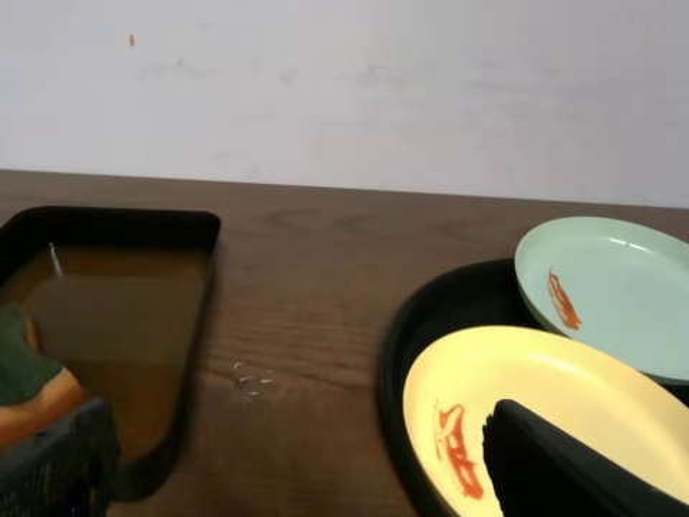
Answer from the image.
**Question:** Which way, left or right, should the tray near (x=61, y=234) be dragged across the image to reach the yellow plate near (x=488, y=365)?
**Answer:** right

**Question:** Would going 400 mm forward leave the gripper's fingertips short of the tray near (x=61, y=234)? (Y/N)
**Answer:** N

